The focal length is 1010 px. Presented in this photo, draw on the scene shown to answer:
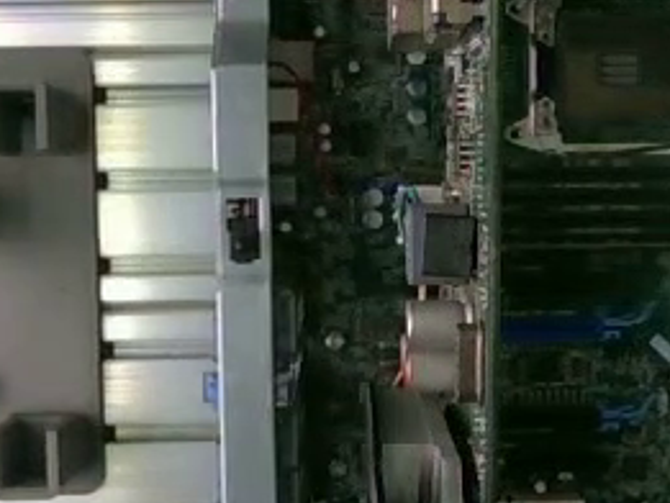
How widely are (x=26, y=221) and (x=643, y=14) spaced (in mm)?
296

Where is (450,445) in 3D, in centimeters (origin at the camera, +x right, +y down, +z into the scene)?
(1.5, 2.5, 13.1)

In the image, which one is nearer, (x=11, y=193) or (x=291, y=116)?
(x=291, y=116)

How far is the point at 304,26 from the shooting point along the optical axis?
1.478 ft

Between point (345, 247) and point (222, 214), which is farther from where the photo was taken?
point (345, 247)

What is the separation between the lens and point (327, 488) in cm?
46.1

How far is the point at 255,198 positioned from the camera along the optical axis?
307 mm

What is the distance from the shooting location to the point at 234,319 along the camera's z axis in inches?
12.12

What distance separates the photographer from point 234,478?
310mm

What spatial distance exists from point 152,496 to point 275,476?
0.19m

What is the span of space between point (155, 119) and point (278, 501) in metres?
0.22

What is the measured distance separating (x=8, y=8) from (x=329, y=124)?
16.0cm

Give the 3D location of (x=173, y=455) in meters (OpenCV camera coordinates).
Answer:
(-0.076, 0.097, 0.481)

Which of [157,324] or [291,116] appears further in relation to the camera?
[157,324]

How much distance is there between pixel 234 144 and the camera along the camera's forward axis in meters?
0.30

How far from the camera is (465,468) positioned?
5.22 inches

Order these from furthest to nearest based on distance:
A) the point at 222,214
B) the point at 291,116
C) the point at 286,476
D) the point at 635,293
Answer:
the point at 635,293
the point at 291,116
the point at 286,476
the point at 222,214

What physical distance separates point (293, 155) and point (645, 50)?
16.5cm

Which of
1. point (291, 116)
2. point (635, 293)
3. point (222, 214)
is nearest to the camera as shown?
point (222, 214)

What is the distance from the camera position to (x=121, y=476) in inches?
18.99

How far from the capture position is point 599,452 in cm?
46.0

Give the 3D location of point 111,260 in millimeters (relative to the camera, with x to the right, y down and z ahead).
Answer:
(-104, 4, 477)

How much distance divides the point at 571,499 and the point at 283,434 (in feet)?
0.57
